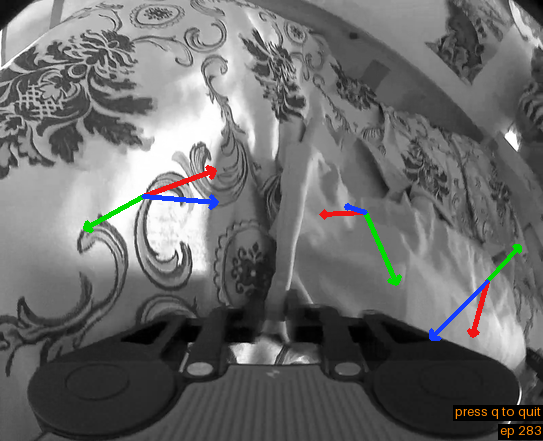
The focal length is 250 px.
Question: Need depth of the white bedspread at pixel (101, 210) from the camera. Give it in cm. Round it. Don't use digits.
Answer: Ten centimetres

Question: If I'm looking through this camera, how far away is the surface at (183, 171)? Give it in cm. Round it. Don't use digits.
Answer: Sixteen centimetres

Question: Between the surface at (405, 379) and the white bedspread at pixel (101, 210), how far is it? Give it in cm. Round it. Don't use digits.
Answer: Fourteen centimetres

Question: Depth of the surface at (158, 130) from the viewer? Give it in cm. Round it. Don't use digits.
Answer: Fifteen centimetres

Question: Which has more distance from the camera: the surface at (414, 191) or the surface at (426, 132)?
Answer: The surface at (426, 132)

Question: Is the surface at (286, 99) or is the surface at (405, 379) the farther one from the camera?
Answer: The surface at (286, 99)

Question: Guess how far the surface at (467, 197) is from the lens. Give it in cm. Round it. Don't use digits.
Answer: Forty-nine centimetres

